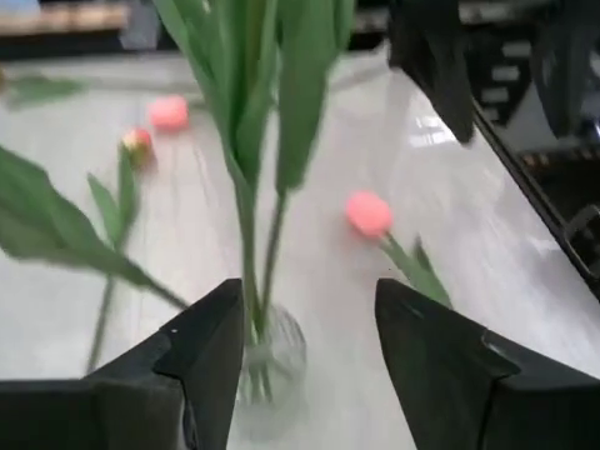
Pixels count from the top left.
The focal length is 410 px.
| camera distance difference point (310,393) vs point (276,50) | 6 inches |
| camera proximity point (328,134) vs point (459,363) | point (459,363) |
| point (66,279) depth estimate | 13 inches |
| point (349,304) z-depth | 13 inches |
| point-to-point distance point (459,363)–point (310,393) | 10 inches |
